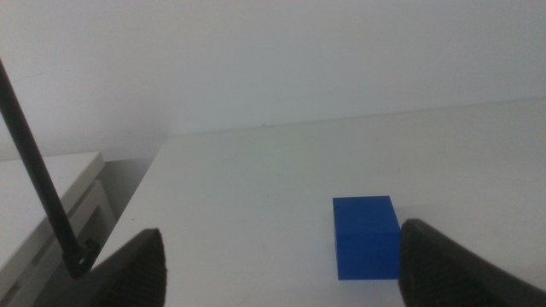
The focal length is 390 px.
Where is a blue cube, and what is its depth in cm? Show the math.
Position in the image: (366, 237)
Opposite edges: (365, 197), (368, 279)
Apparent size = √((368 − 365)² + (279 − 197)²) = 82 px
Actual size ≈ 6.9 cm
Distance = focal length × actual size ÷ apparent size = 390 × 6.9 ÷ 82 = 32.8 cm
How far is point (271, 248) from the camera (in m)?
0.38
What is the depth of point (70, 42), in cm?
59.1
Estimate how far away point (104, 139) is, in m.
0.67
